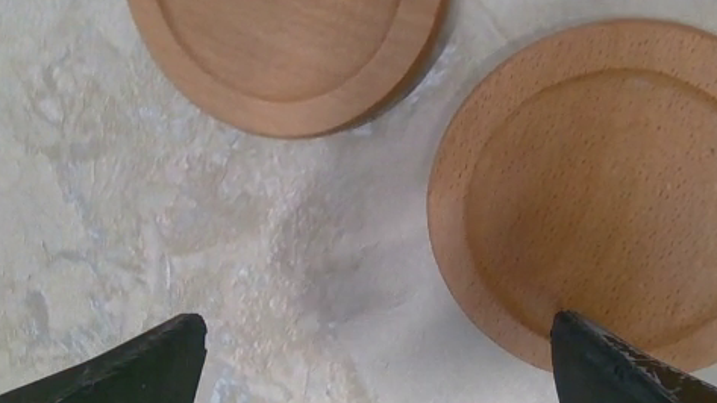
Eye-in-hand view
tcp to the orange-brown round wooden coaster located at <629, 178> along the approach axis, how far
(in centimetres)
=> 1.8 cm
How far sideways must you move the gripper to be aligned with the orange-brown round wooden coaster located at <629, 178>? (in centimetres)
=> Right by 5.9 cm
